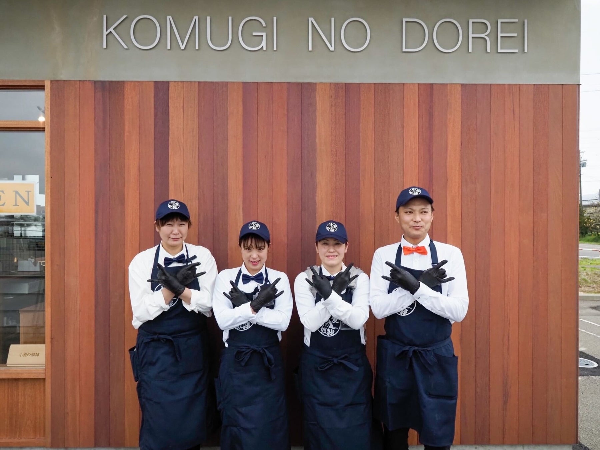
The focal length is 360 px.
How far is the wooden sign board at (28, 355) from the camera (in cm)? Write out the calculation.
Endpoints: (7, 355), (45, 355)
Actual size: about 31.1 cm
Apparent size = 45 - 7 = 38 px
Distance = focal length * actual size / apparent size = 360 * 31.1 / 38 = 294.6 cm
